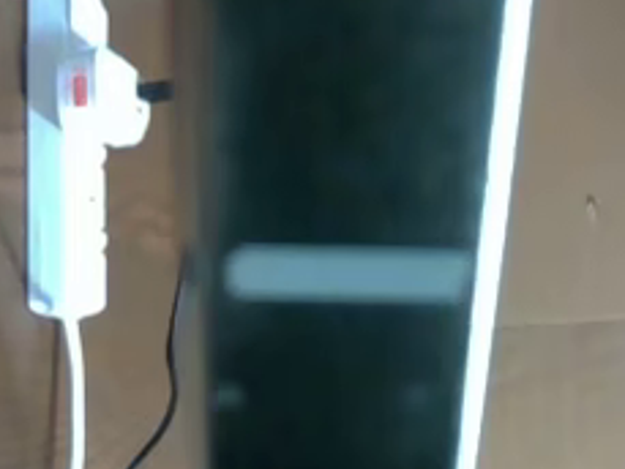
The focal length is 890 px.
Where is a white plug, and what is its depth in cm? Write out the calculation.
Pixel: (83, 104)
Endpoints: (28, 143), (135, 143)
Size in pixels = 135 - 28 = 107 px
Actual size: about 6.3 cm
Depth = focal length * actual size / size in pixels = 890 * 6.3 / 107 = 52.4 cm
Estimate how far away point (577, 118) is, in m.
0.867
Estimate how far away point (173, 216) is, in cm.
76.0
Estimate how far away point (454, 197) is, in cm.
4.8
